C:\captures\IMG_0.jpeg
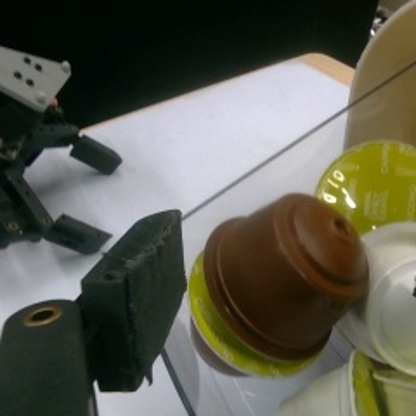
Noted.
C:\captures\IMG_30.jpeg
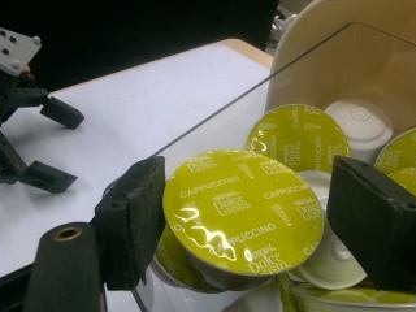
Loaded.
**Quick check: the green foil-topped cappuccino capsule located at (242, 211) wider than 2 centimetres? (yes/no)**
yes

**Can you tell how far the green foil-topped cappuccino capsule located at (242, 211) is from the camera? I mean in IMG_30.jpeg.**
Looks like 8.4 centimetres.

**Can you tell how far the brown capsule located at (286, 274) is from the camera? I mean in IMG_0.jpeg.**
Somewhere near 9.7 centimetres.

